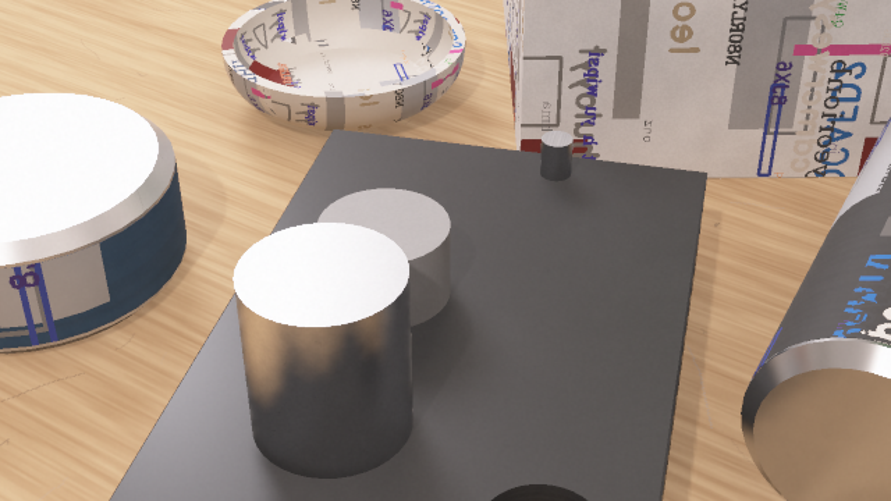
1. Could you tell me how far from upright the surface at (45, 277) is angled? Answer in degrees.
0°.
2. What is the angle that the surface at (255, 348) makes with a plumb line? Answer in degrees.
0°.
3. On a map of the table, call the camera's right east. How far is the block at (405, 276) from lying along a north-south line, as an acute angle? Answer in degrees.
14°.
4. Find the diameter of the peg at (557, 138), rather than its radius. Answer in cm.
0.8 centimetres.
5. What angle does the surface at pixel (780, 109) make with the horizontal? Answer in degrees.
90°.
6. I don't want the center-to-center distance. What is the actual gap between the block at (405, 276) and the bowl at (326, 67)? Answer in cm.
3.2 centimetres.
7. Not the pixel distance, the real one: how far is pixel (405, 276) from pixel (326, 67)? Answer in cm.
22.2 centimetres.
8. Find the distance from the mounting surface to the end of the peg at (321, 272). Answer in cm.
3.9 centimetres.
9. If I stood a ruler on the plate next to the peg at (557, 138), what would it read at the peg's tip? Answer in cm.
1.1 centimetres.
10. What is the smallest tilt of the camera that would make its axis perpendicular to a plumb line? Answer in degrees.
35°.
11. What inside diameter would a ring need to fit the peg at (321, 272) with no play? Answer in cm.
3.4 centimetres.
